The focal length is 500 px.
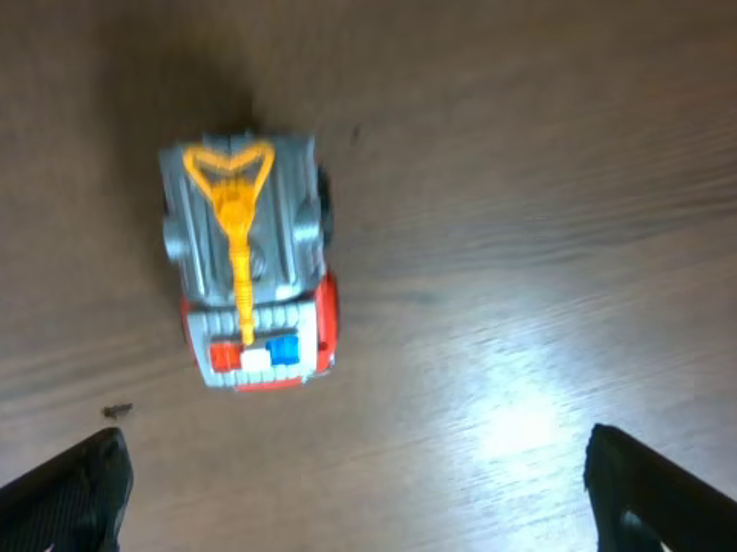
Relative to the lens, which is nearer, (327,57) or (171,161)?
(171,161)

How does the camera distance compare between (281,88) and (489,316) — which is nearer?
(281,88)

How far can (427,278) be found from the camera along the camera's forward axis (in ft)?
0.776

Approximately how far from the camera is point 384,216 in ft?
0.737

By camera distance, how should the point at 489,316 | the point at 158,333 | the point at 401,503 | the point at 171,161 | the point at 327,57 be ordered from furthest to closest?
the point at 401,503
the point at 489,316
the point at 158,333
the point at 327,57
the point at 171,161

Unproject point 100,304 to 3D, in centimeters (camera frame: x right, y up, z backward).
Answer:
(-11.9, -1.3, -21.5)

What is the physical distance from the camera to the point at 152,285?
21.7 centimetres

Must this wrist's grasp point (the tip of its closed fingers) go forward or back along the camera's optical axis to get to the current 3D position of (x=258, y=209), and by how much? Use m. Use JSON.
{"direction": "forward", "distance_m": 0.048}

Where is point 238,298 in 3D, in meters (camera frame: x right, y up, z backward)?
(-0.039, -0.007, -0.149)

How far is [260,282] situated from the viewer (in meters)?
0.150

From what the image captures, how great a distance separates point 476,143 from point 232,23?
0.113 metres

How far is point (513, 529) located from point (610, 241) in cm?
17.0

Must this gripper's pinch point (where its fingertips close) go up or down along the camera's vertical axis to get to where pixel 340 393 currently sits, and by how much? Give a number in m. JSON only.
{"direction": "down", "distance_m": 0.023}

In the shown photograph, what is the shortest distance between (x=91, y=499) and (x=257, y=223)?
0.083 m

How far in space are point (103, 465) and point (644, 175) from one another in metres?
0.248

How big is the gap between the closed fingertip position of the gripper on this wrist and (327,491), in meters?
0.185

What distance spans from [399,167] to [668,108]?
127mm

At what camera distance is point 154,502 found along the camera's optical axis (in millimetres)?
247

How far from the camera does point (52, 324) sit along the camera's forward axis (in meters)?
0.214

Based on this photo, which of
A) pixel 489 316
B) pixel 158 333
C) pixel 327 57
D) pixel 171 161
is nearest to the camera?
pixel 171 161

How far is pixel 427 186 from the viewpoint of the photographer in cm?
22.4

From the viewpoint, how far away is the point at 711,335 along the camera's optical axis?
271 millimetres

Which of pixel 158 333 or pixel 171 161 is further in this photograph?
pixel 158 333

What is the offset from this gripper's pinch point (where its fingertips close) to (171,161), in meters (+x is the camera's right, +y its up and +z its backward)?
(-0.054, 0.069, -0.050)

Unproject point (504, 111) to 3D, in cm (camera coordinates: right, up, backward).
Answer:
(5.9, 7.2, -22.0)

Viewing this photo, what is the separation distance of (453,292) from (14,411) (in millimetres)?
213

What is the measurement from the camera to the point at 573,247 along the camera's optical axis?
0.244 metres
